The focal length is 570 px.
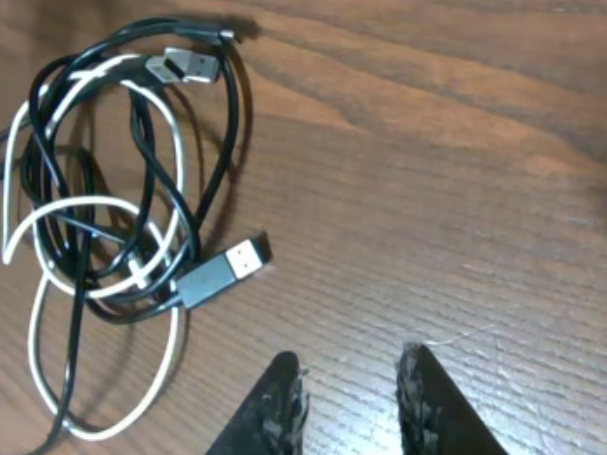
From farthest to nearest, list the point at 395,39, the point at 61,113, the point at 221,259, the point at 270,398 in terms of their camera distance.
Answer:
the point at 61,113, the point at 221,259, the point at 395,39, the point at 270,398

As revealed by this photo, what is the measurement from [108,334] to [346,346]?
129 millimetres

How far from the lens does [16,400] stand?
1.018 feet

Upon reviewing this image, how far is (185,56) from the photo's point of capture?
0.831 feet

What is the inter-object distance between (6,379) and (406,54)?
0.889ft

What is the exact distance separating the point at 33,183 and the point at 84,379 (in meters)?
0.105

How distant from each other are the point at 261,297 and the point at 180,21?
0.130 metres

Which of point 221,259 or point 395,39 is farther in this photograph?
point 221,259

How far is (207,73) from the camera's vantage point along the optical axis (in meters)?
0.250

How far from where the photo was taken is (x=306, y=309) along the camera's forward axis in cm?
21.7

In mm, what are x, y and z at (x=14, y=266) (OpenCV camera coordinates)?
(-160, 21, 324)

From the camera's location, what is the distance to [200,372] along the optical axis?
0.242 m

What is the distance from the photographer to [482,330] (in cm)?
18.0

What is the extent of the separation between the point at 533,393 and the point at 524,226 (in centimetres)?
5.1

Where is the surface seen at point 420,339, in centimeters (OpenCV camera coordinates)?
(4.0, 3.8, 19.1)

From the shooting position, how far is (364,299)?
0.668 ft

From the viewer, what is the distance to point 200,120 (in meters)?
0.257

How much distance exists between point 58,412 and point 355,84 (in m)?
0.206

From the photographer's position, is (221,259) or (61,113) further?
(61,113)

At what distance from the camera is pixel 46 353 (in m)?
0.301

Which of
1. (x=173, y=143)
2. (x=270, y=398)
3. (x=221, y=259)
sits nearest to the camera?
(x=270, y=398)

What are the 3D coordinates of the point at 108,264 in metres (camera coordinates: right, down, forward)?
(-0.087, 0.016, 0.259)
